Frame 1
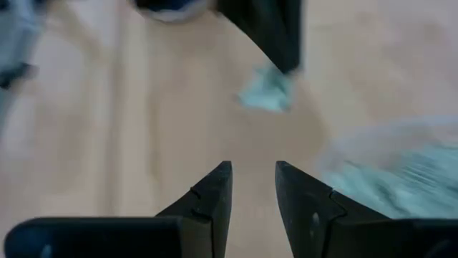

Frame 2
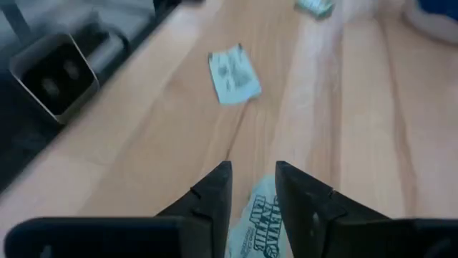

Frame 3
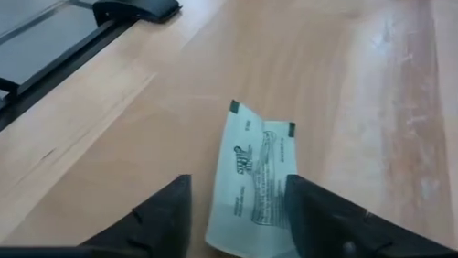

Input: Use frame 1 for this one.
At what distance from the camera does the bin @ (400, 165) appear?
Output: The bin @ (400, 165) sits 20.8 cm from the camera.
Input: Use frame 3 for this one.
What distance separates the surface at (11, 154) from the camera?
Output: The estimated depth of the surface at (11, 154) from the camera is 8.5 cm.
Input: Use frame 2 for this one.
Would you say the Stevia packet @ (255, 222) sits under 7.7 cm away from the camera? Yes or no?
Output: No.
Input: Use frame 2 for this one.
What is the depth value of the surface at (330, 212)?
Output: The depth of the surface at (330, 212) is 6.1 cm.
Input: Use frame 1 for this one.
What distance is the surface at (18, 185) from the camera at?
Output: By my estimate, the surface at (18, 185) is 27.2 cm from the camera.
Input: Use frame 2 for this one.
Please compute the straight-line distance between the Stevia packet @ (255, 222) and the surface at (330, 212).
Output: In the real scene, the Stevia packet @ (255, 222) and the surface at (330, 212) are separated by 7.0 cm, point to point.
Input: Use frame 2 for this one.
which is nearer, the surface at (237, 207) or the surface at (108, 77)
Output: Measured from the camera, the closer of the surface at (237, 207) and the surface at (108, 77) is the surface at (237, 207).
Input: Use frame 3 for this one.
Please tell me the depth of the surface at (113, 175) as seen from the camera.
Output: The distance from the camera to the surface at (113, 175) comes out to 8.4 cm.
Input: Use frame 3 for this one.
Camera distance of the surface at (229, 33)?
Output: By my estimate, the surface at (229, 33) is 13.8 cm from the camera.
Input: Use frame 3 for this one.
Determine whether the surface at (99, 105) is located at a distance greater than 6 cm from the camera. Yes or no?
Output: Yes.
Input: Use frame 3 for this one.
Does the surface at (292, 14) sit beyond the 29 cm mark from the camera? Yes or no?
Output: No.
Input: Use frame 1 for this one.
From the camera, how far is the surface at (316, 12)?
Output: The surface at (316, 12) has a depth from the camera of 33.3 cm.
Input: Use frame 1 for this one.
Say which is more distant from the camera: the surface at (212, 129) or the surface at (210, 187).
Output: As for the surface at (212, 129) and the surface at (210, 187), the farther away is the surface at (212, 129).
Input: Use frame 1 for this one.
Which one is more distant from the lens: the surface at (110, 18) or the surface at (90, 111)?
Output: Of the surface at (110, 18) and the surface at (90, 111), the one farther from the camera is the surface at (110, 18).
